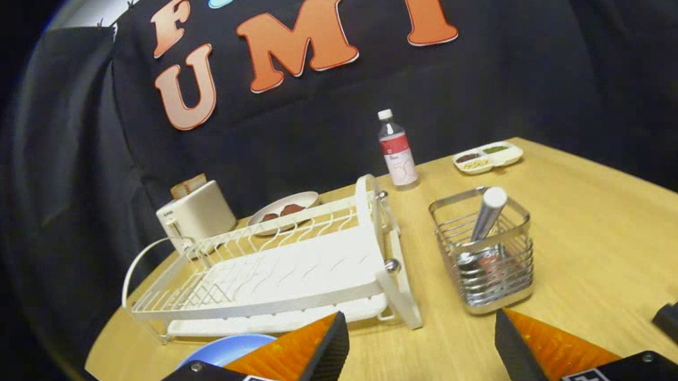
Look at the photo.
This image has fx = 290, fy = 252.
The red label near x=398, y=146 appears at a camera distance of 0.587 m.
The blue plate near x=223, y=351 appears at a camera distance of 0.289 m.
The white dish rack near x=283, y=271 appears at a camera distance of 0.452 m.
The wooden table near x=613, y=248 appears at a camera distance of 0.207 m.
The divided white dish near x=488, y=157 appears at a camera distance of 0.560 m.
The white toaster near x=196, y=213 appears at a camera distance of 0.682 m.
